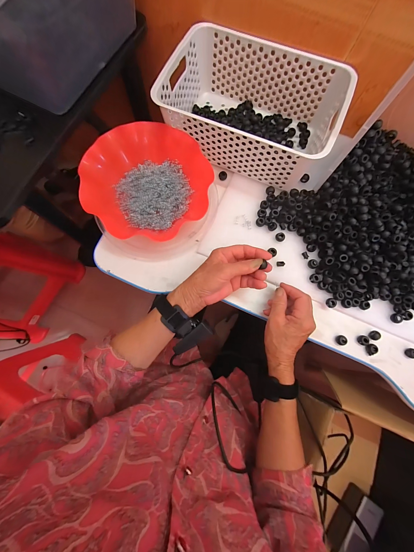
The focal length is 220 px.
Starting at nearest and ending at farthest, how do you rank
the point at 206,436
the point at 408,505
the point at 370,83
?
1. the point at 206,436
2. the point at 370,83
3. the point at 408,505

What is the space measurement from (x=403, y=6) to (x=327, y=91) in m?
0.121

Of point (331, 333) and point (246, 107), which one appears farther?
point (246, 107)

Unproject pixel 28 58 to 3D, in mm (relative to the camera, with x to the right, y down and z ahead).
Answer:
(-229, -279, 279)

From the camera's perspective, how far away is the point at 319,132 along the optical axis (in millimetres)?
454

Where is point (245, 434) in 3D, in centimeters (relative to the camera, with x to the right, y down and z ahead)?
(7.0, 28.8, 39.5)

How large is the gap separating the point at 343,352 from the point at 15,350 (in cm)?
122.2

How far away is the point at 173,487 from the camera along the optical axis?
9.44 inches

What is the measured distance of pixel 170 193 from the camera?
422 millimetres

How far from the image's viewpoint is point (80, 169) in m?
0.372

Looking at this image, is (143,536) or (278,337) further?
(278,337)

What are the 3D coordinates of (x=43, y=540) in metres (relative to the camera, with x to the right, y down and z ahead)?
(-0.107, 0.173, 0.142)

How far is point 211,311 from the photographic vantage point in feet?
3.361

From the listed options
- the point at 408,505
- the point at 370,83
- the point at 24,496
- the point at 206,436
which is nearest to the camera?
the point at 24,496

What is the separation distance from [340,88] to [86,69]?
1.436ft

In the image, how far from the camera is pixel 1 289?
102.2 centimetres

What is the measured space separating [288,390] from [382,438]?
17.08 inches

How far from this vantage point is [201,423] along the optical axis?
0.343 metres

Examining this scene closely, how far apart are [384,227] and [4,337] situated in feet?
3.932

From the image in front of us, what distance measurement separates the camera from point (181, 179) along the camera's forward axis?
42.9 centimetres

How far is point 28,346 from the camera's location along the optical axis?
96.4 cm

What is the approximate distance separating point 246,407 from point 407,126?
61.7 centimetres

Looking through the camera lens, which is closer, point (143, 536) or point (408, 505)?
point (143, 536)
